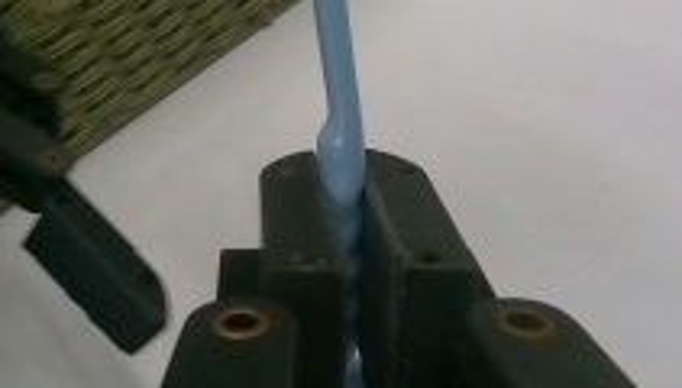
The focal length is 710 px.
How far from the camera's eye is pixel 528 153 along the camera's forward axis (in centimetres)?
28.4

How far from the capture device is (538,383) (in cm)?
6.4

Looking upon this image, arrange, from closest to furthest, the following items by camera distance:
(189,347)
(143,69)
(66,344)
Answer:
(189,347)
(66,344)
(143,69)

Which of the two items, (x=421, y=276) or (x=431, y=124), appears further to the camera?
(x=431, y=124)

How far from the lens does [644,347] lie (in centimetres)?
23.1

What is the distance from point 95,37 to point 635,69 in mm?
234

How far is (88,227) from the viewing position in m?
0.15

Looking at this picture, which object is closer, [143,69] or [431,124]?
[431,124]

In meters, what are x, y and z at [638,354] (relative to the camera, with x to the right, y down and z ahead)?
(0.092, 0.050, 0.230)

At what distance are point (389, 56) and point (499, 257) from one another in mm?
119

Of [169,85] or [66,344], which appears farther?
[169,85]

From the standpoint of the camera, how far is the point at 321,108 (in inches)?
12.79

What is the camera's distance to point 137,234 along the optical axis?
305 millimetres

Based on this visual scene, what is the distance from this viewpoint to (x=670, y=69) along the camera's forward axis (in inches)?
11.51

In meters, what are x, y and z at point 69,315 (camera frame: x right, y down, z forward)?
(-0.115, 0.051, 0.288)

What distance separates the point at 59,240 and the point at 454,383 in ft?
0.35

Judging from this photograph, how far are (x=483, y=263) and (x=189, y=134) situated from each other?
0.506 feet

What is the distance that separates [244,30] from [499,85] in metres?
0.14

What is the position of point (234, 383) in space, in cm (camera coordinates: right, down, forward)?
(-1.0, 1.7, 6.2)

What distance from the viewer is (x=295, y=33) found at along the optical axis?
359mm

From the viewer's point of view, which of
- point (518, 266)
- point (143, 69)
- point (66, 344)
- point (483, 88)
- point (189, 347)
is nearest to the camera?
point (189, 347)

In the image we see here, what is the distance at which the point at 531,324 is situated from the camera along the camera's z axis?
7.4 cm

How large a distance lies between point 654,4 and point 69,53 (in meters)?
0.26
